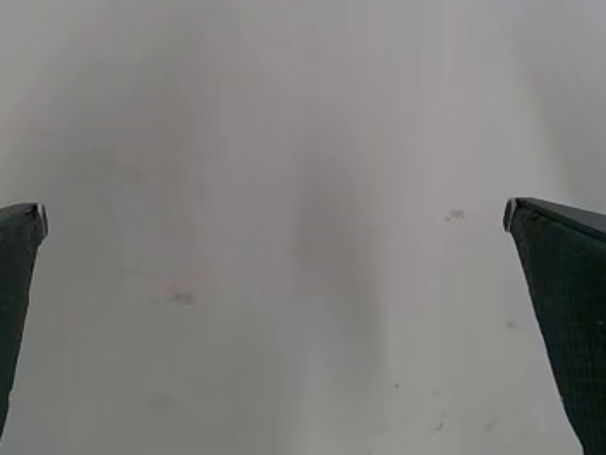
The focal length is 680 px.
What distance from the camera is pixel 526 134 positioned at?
244 millimetres

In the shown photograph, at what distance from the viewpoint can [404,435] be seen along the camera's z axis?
15.8cm

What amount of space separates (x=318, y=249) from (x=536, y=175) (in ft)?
0.28

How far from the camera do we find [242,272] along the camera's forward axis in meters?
0.18

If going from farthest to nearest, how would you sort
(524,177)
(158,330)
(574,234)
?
(524,177) > (158,330) > (574,234)

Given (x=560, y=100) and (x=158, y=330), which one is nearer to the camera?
(x=158, y=330)

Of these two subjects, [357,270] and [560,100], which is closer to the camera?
[357,270]

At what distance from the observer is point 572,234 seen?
87mm

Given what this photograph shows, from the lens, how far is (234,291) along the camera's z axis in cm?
17.6

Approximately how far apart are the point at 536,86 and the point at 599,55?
0.05 meters

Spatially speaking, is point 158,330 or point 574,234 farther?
point 158,330

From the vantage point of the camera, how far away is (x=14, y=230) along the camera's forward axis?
0.291 feet

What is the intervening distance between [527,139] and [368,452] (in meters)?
0.14

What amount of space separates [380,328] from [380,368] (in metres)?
0.01

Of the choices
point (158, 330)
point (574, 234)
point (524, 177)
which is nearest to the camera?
point (574, 234)

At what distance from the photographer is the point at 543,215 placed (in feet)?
0.32

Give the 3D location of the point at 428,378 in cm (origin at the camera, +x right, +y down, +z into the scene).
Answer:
(3.0, 3.6, 16.9)

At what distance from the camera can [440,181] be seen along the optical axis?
21.9 centimetres

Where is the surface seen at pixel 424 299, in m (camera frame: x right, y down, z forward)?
(0.032, 0.019, 0.185)

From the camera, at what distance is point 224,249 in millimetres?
184

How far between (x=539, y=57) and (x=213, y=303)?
185 mm

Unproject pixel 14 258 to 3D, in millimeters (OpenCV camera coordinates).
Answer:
(-39, 4, 88)

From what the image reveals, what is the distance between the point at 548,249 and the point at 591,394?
1.9 centimetres
